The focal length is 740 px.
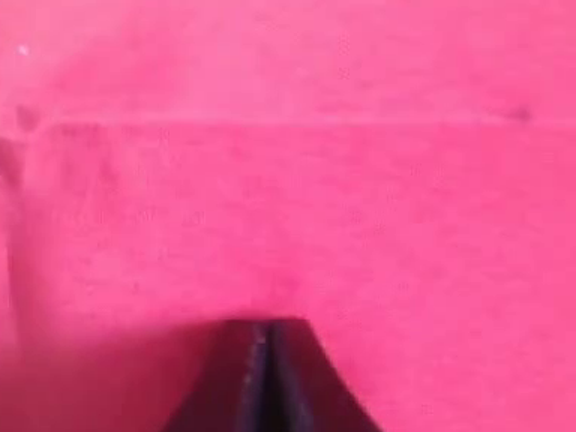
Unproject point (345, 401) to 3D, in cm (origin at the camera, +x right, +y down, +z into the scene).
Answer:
(0.7, 2.2, 9.2)

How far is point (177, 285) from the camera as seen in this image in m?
0.113

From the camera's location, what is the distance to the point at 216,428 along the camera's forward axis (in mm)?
85

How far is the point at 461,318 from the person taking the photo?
0.393 ft

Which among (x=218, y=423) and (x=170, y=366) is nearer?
(x=218, y=423)

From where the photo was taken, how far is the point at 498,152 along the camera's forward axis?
11.7 cm

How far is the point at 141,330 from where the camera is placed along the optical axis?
11.3cm

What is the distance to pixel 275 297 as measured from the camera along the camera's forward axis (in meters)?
0.115

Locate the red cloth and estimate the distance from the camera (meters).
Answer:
(386,20), 0.111 meters

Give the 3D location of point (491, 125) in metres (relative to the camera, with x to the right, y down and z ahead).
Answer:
(0.032, -0.014, 0.116)

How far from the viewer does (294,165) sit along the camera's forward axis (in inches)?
4.43

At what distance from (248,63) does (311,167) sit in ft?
0.060

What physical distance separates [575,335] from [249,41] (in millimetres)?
70

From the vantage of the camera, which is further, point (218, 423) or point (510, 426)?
point (510, 426)

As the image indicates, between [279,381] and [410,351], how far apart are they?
30 millimetres

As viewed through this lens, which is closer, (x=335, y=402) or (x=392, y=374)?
(x=335, y=402)

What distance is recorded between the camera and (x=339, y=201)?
11.4 cm
